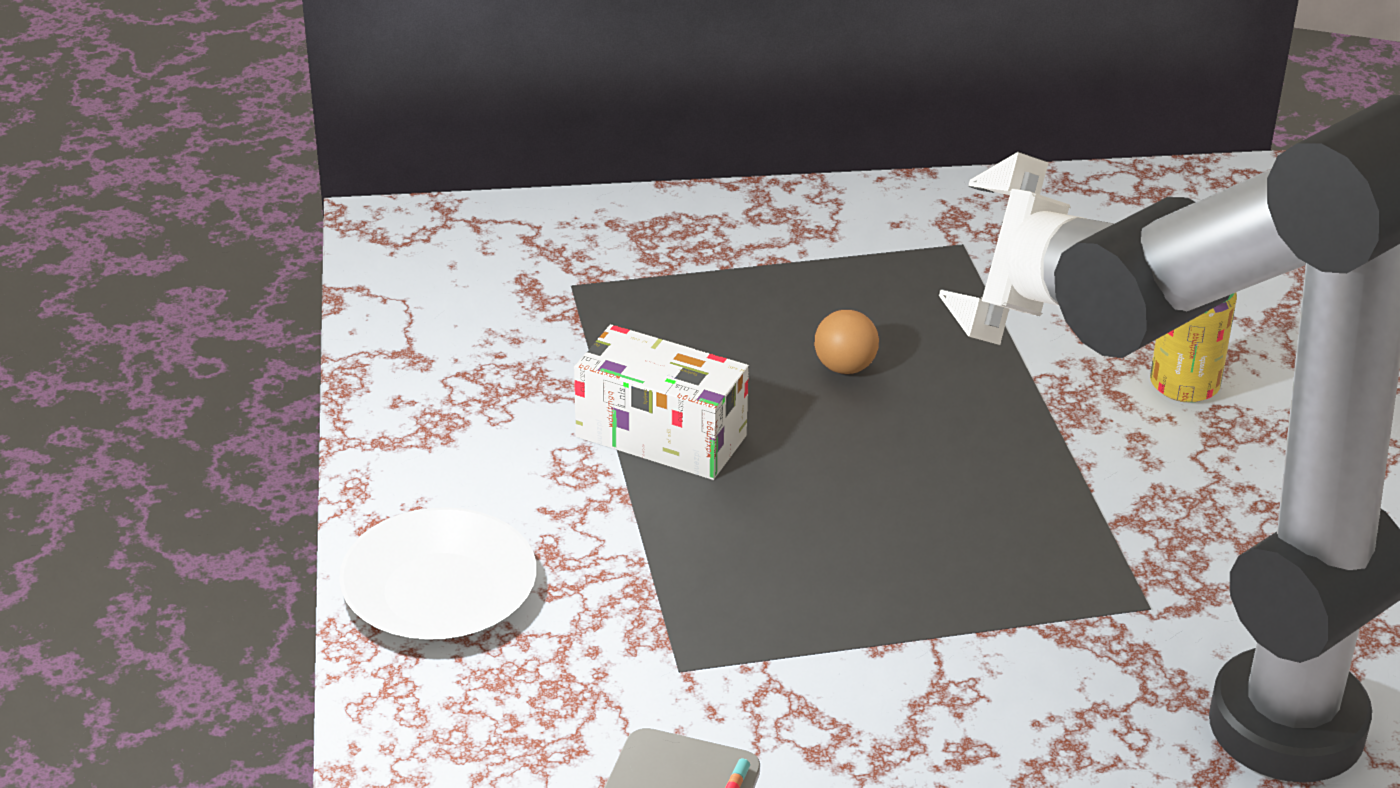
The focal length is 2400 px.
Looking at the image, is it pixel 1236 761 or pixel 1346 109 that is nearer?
pixel 1236 761

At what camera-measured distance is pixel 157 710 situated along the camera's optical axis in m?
2.871

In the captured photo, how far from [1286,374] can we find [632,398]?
597 millimetres

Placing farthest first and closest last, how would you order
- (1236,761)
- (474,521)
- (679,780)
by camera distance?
1. (474,521)
2. (1236,761)
3. (679,780)

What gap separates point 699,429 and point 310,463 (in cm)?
136.5

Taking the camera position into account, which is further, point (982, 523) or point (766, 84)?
point (766, 84)

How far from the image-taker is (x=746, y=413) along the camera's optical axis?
80.38 inches

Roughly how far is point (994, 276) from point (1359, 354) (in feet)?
1.068

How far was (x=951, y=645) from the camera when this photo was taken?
6.098 feet

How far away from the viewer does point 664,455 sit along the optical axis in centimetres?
201.9

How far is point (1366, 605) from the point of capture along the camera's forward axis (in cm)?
166.7

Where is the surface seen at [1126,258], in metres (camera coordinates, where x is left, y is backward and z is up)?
(-0.294, -1.652, 0.093)

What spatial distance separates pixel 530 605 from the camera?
188.8 centimetres

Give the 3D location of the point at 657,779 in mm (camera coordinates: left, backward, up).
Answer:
(27, -1512, -243)

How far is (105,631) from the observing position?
2.978 m

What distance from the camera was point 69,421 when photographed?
330.7 cm

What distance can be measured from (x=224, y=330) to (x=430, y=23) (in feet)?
3.972
